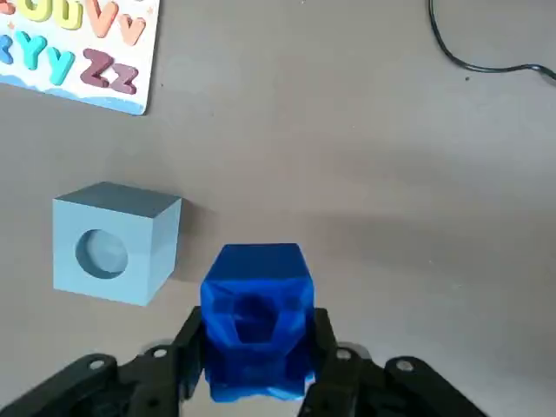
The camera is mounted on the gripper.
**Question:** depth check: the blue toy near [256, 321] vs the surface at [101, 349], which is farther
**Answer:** The surface at [101, 349]

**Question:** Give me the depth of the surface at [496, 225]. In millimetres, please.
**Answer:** About 366 millimetres

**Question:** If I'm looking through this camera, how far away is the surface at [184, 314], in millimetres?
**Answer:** About 411 millimetres

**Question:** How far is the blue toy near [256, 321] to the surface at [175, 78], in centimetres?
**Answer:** About 28.4 centimetres

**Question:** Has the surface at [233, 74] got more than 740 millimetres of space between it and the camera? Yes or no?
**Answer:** No

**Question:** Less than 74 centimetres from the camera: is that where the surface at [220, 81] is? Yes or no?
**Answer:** Yes

